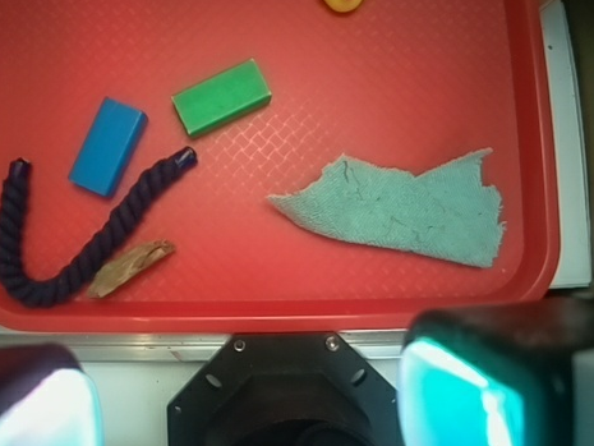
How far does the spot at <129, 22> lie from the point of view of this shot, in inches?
11.1
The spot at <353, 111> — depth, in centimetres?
29.7
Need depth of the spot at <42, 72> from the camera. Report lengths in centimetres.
27.4
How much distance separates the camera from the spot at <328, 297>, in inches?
11.3
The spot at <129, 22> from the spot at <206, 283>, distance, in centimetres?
19.1
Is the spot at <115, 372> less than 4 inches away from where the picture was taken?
no
